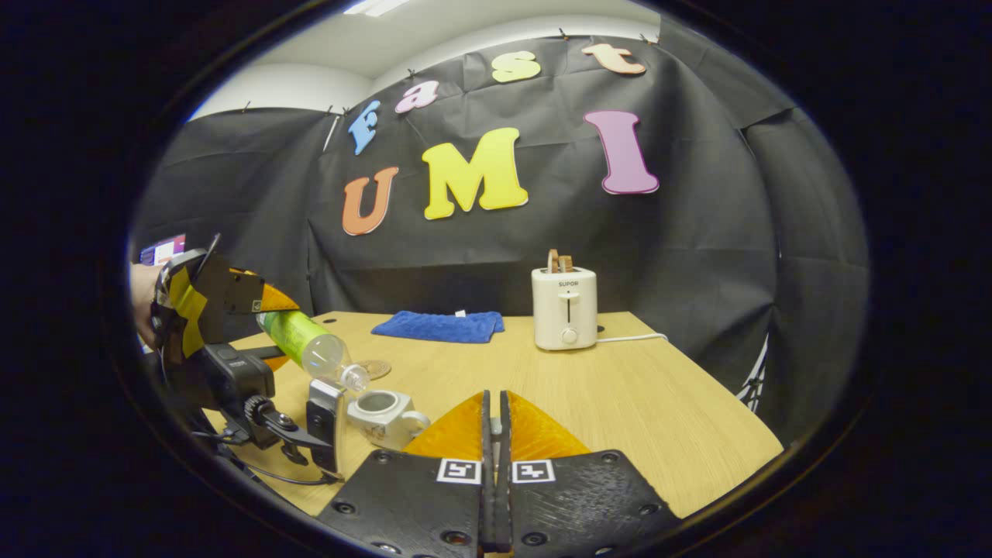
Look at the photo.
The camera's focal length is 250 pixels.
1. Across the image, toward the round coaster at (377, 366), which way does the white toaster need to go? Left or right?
left
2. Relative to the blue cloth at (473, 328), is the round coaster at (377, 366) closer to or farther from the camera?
closer
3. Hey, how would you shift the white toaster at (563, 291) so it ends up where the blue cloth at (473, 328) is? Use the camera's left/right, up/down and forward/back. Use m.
left: 0.173; down: 0.106; forward: 0.175
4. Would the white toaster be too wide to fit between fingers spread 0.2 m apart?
No
